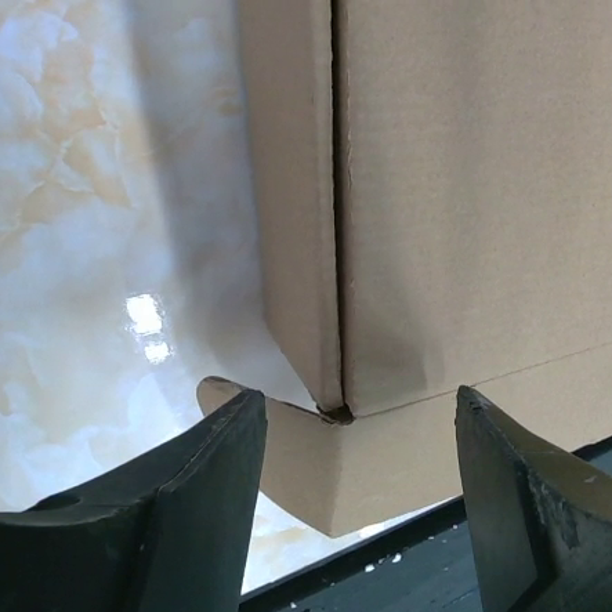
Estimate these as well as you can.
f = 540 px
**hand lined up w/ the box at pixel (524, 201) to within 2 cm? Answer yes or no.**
No

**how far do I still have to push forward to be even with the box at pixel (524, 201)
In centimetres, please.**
About 4 cm

